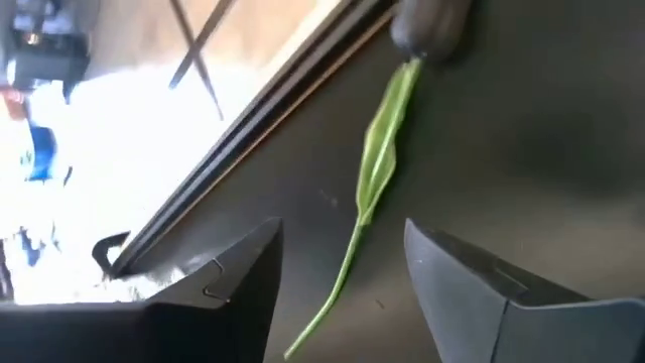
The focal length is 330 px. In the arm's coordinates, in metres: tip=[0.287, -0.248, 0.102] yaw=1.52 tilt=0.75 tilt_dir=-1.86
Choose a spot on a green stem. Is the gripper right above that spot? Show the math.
Green stem: pixel (314, 323)
Spot straight below the gripper: (466, 184)
Error right in the image ≈ -0.113 m
Error up in the image ≈ -0.140 m
Image right, in the arm's axes = (cos(yaw), sin(yaw)) = (cos(1.52), sin(1.52)) = (0.051, 0.999)
Image up, in the arm's axes = (-sin(yaw), cos(yaw)) = (-0.999, 0.051)
Move = error right * image right + error up * image up = -0.113 * (0.051, 0.999) + (-0.140) * (-0.999, 0.051) = (0.134, -0.120) m
Target = tip + move = (0.287, -0.248) + (0.134, -0.120) = (0.421, -0.368) m
Length of the move = sqrt(0.134^2 + (-0.120)^2) = 0.180 m
Lined up (within 0.02 m)? 0.180 >= 0.02, so no
